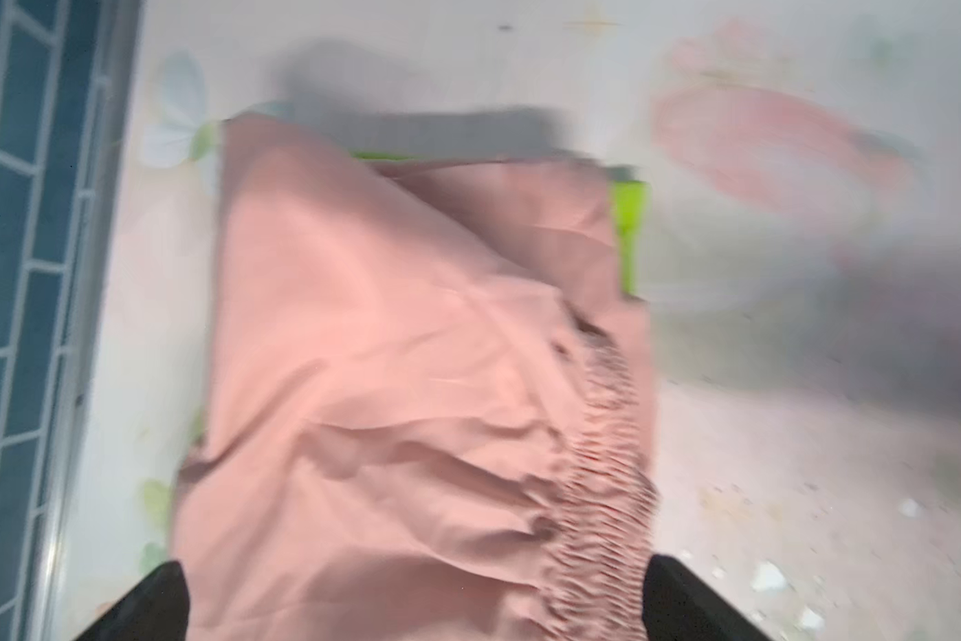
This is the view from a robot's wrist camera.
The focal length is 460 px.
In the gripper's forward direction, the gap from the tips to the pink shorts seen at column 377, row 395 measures 15.3 cm.
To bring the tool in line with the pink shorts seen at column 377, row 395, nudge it left.
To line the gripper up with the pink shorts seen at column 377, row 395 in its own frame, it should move 1.9 cm to the left and 7.4 cm down.
